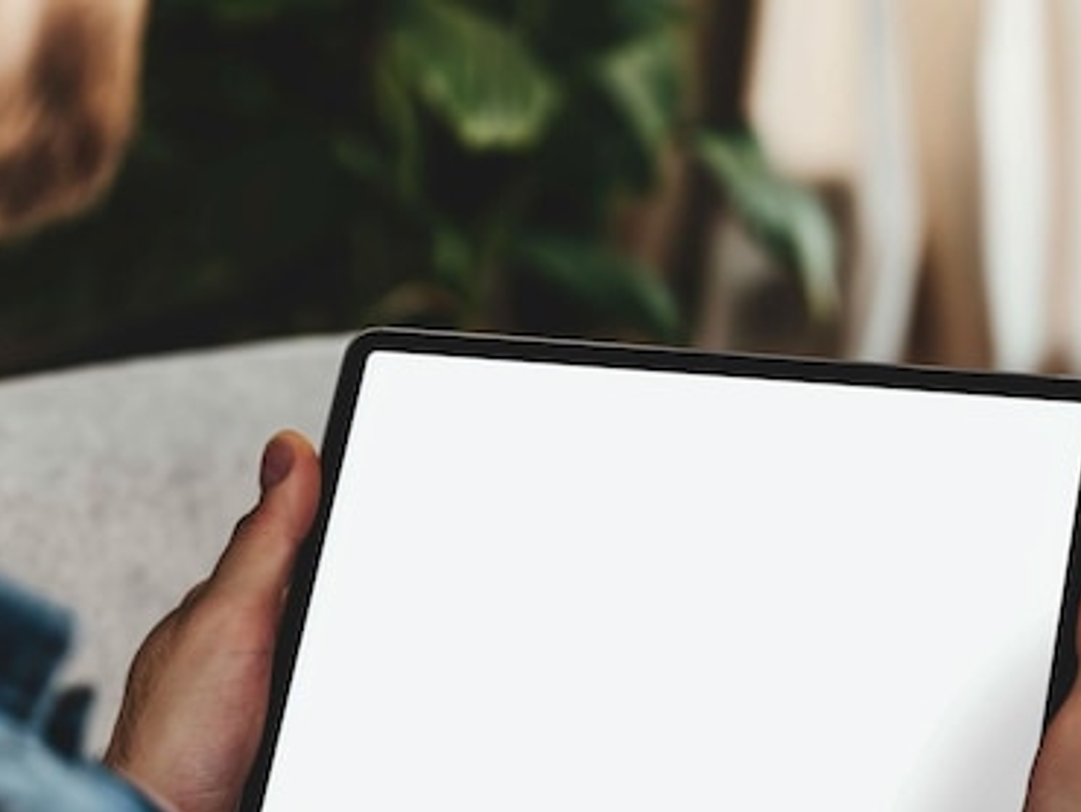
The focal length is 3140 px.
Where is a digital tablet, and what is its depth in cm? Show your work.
Pixel: (682, 682)
Edges: (287, 646), (1059, 699)
Apparent size = √((1059 - 287)² + (699 - 646)²) = 774 px
Real size ≈ 25.5 cm
Depth = focal length · real size / apparent size = 3140 · 25.5 / 774 = 103.4 cm
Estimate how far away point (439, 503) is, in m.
1.07
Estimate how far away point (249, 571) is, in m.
1.07
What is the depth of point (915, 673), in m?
1.02
